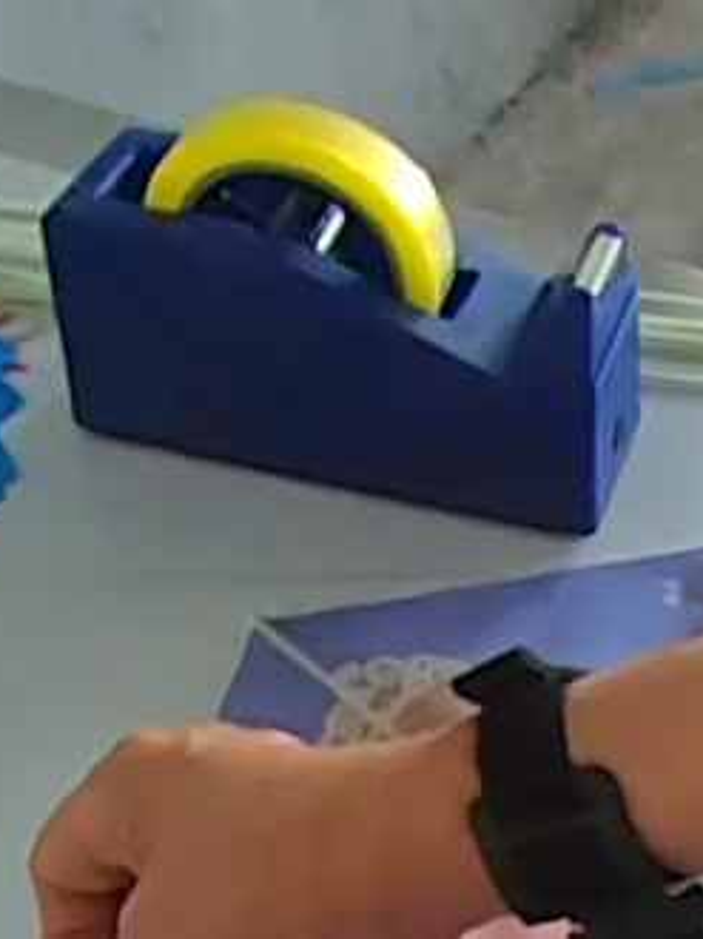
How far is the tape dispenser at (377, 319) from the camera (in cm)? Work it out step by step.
Opposite edges: (42, 232), (638, 364)
Real span ≈ 21.2 cm
Span in the image = √((638 − 42)² + (364 − 232)²) = 610 px
Focal length ≈ 1630 px
Depth = focal length × real span ÷ span in the image = 1630 × 21.2 ÷ 610 = 56.6 cm
